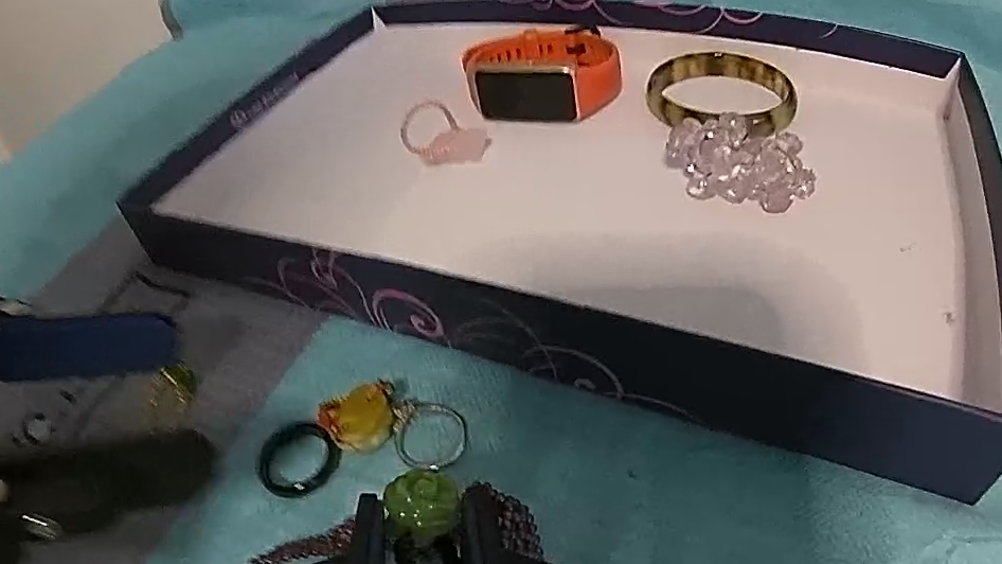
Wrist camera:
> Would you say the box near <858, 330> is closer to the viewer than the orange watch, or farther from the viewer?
closer
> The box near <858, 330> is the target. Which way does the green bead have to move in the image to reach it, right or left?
right
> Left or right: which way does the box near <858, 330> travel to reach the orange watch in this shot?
left
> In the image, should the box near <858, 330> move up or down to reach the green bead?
down
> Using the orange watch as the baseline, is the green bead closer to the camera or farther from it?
closer
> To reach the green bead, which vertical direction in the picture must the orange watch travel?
down
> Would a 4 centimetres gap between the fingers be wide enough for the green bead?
yes
